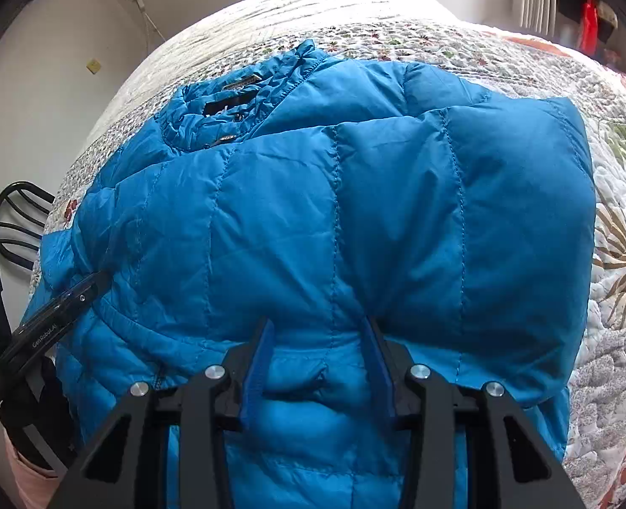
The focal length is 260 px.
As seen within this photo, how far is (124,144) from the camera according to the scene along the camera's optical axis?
0.25 m

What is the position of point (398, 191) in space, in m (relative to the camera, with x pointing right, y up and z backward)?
(0.038, 0.029, -0.109)

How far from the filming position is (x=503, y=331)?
0.08 metres

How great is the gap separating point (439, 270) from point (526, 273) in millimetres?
38

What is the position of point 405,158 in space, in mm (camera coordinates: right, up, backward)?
(44, 46, -111)

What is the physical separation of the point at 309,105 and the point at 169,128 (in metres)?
0.15

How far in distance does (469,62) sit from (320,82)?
0.15m

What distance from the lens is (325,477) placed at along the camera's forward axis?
83mm

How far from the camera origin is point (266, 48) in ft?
0.85

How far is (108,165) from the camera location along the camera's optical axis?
0.808 feet

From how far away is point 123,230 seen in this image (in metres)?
0.16

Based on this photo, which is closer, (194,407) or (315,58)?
(194,407)

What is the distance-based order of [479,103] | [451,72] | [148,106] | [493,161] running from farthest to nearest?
[148,106], [451,72], [479,103], [493,161]

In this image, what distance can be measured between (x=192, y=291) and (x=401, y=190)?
4.68 inches

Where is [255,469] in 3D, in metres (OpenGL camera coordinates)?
(-0.029, -0.105, -0.092)

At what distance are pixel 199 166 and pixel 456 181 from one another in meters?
0.15

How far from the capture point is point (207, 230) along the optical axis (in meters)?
0.13

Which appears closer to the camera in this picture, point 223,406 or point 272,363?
point 223,406

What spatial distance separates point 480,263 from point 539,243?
0.03m

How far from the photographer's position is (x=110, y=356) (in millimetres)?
139

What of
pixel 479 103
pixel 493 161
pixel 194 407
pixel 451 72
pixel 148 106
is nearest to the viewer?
pixel 194 407

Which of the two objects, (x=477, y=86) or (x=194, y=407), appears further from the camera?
(x=477, y=86)

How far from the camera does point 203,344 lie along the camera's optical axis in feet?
0.41
